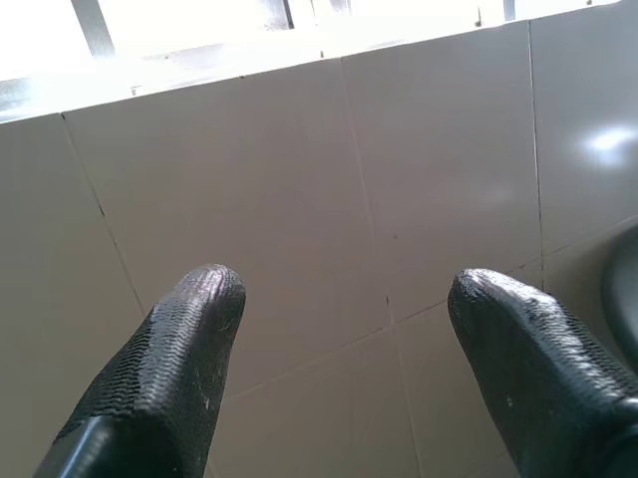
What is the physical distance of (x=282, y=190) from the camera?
11.92 inches

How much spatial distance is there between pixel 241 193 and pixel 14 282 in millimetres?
154

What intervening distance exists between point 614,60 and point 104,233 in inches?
19.16

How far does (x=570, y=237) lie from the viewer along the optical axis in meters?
0.437

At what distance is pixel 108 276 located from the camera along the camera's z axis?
27.4 centimetres

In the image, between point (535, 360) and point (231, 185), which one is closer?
point (535, 360)

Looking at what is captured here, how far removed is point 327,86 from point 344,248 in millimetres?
127

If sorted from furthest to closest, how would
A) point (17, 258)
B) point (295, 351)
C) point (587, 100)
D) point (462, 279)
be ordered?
point (587, 100)
point (295, 351)
point (17, 258)
point (462, 279)

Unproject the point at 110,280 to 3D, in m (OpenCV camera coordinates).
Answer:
(-0.145, 0.028, 0.275)

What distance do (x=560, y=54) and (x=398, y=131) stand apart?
187 millimetres

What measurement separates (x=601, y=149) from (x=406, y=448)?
37.4 cm

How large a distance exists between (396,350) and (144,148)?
0.275 meters

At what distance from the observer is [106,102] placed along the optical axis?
9.85 inches

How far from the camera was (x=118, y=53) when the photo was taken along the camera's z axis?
297mm

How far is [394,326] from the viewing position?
1.228 ft

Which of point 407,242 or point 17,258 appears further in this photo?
point 407,242

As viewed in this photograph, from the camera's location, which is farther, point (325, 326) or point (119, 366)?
point (325, 326)

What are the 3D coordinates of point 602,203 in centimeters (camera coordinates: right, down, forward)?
(30.8, -3.9, 44.4)

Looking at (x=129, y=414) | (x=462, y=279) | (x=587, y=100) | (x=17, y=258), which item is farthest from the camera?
(x=587, y=100)

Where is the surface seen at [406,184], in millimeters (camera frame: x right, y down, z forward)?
(70, -46, 342)

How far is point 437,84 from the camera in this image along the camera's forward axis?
33.0 centimetres

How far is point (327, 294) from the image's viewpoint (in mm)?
340

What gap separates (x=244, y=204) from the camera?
29.5cm
